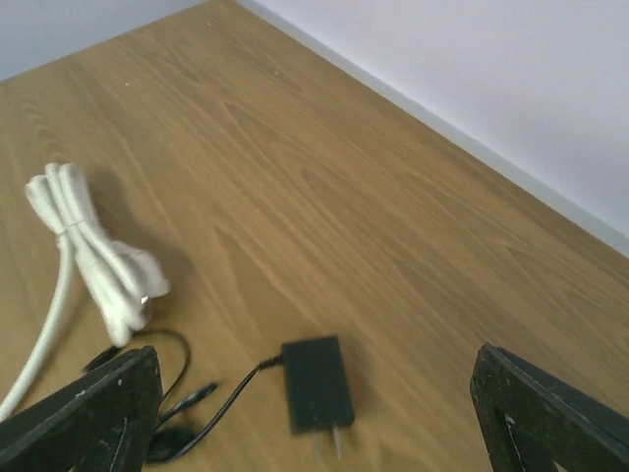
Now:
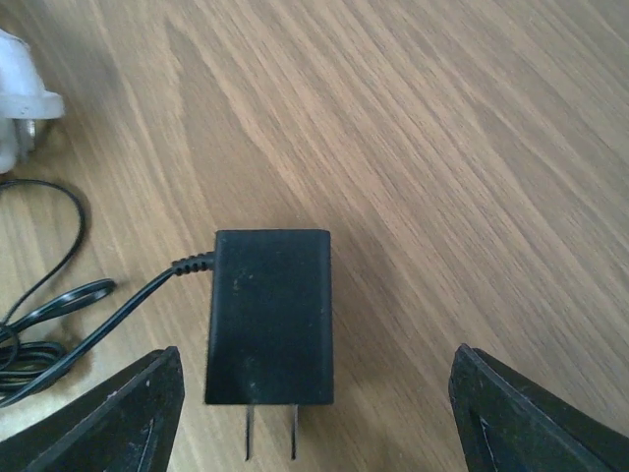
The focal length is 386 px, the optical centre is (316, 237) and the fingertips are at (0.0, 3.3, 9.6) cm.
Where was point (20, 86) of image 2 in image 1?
[156, 279]
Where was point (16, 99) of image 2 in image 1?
[154, 287]
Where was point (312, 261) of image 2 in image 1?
[332, 351]
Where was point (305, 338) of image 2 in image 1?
[337, 387]
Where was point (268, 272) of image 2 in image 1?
[312, 360]
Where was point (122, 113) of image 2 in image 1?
[199, 285]
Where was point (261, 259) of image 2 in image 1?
[307, 354]
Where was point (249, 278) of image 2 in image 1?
[303, 364]
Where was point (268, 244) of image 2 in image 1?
[309, 346]
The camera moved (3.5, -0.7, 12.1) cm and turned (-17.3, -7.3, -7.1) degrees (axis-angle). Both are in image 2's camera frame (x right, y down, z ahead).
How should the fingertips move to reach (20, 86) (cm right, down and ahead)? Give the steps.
In image 1: (156, 279)
Lens distortion: small
With the camera's turn undone = (156, 279) rotated by (17.3, 7.3, 7.1) degrees = (212, 145)
Shift in x = 212 − 20 = 192 px
Pixels from centre = 212 − 316 = -104 px
Depth = (focal length × move right − pixels from centre × move ahead) / shift = (386 × 3.5 − (-104) × 12.1) / 192 = (1351 − (-1258.4)) / 192 = 2609.4 / 192 = 13.6 cm
Right of the camera ≈ -10.6 cm
Down from the camera ≈ -5.4 cm
Offset = (right, down, depth) − fingertips = (-10.6, -5.4, 13.6) − (0.0, 3.3, 9.6) = (-10.6, -8.7, 4.0) cm
If I closed now, would that point be between the fingertips? no
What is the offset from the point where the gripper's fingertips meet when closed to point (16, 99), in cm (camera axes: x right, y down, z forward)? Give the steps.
In image 1: (154, 287)
Lens distortion: small
With the camera's turn undone = (154, 287) rotated by (17.3, 7.3, 7.1) degrees = (210, 153)
Shift in x = 210 − 16 = 194 px
Pixels from centre = 210 − 316 = -106 px
Depth = (focal length × move right − pixels from centre × move ahead) / shift = (386 × 3.5 − (-106) × 12.1) / 194 = (1351 − (-1282.6)) / 194 = 2633.6 / 194 = 13.6 cm
Right of the camera = (x − centre x) × depth / focal length = (16 − 316) × 13.6 / 386 = -10.6 cm
Down from the camera = (y − centre y) × depth / focal length = (99 − 237) × 13.6 / 386 = -4.9 cm
Offset = (right, down, depth) − fingertips = (-10.6, -4.9, 13.6) − (0.0, 3.3, 9.6) = (-10.6, -8.2, 4.0) cm
If I closed now, would that point be between the fingertips? no
